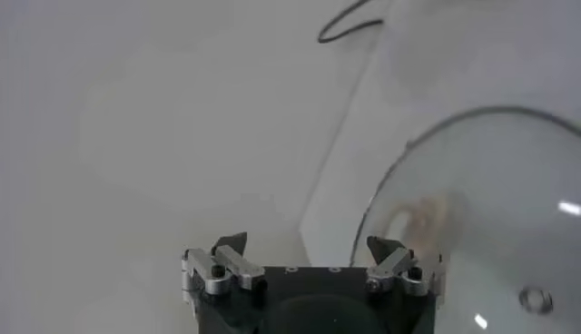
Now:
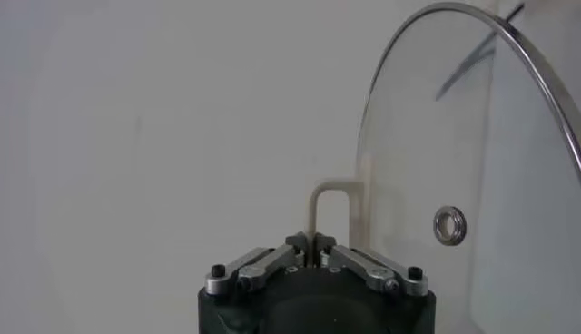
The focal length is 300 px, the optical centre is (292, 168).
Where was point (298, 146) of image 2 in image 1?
[192, 44]
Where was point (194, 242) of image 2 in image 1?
[67, 102]
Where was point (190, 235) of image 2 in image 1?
[63, 94]
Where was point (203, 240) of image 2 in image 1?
[77, 102]
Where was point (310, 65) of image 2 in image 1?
out of view
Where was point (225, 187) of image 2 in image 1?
[111, 59]
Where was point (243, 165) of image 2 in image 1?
[135, 44]
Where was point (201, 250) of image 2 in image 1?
[72, 112]
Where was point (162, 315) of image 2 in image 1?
[17, 163]
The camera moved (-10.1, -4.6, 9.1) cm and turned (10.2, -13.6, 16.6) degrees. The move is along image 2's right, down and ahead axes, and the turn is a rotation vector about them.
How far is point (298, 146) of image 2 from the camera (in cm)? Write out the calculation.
Same point in image 1: (192, 44)
Lens distortion: small
Corrected for the turn = (192, 44) rotated by (-10.2, 13.6, -16.6) degrees = (248, 127)
Disparity in x = 248 - 298 = -50 px
Pixels from centre = 248 - 292 = -44 px
Depth = (focal length · move right - pixels from centre · move ahead) / disparity = (300 · (-10.1) - (-44) · 9.1) / (-50) = (-3030 - (-400.4)) / (-50) = -2629.6 / (-50) = 52.6 cm
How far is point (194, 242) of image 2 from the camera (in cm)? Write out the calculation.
Same point in image 1: (67, 102)
Lens distortion: small
Corrected for the turn = (67, 102) rotated by (-10.2, 13.6, -16.6) degrees = (162, 209)
Disparity in y = 209 - 242 = -33 px
Pixels from centre = 209 - 168 = 41 px
Depth = (focal length · move down - pixels from centre · move ahead) / disparity = (300 · (-4.6) - 41 · 9.1) / (-33) = (-1380 - 373.1) / (-33) = -1753.1 / (-33) = 53.1 cm
